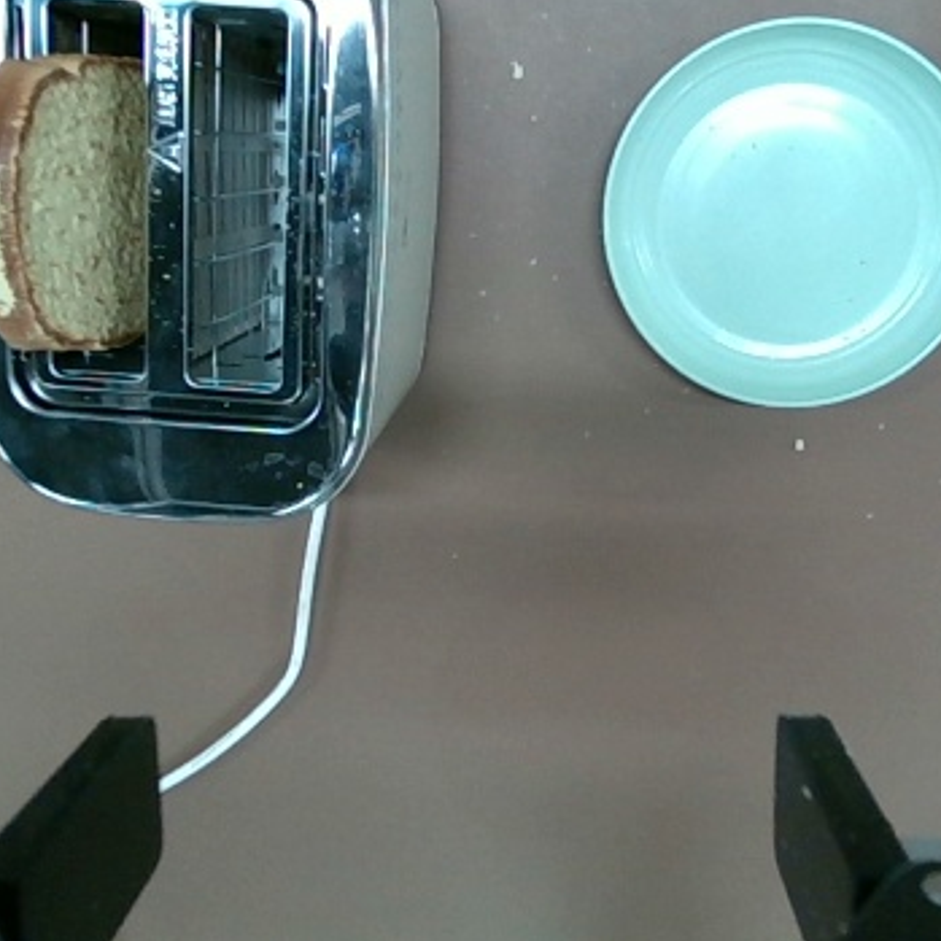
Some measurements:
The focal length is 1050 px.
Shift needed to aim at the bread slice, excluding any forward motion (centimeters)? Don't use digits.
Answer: fifteen centimetres left and eleven centimetres up
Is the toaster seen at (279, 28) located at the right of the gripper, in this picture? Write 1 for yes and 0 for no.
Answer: 0
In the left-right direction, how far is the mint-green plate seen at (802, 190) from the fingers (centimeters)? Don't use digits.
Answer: fifteen centimetres right
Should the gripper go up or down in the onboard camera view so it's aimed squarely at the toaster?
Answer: up
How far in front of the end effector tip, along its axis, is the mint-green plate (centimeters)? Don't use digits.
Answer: thirty-nine centimetres
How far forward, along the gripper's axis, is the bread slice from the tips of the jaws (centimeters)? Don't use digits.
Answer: twenty centimetres
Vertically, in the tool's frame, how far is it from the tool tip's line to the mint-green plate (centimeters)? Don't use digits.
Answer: eleven centimetres up
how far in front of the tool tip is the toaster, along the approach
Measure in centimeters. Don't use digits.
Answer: twenty-two centimetres
